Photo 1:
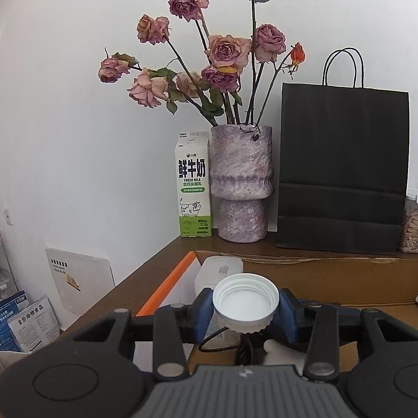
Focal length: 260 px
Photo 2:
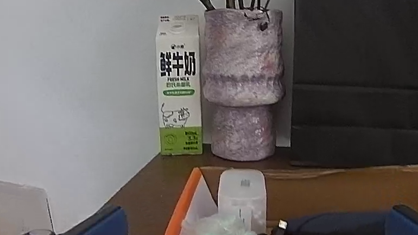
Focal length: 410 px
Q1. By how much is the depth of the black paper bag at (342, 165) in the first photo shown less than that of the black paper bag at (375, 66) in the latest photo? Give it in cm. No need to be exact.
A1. 14 cm

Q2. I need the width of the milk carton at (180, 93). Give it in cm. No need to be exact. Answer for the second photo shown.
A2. 7 cm

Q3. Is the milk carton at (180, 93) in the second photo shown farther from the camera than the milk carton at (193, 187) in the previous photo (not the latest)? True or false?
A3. true

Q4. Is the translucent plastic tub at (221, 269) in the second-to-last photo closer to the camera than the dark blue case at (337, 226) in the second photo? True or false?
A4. true

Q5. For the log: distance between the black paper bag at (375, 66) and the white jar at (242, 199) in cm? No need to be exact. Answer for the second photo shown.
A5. 36 cm

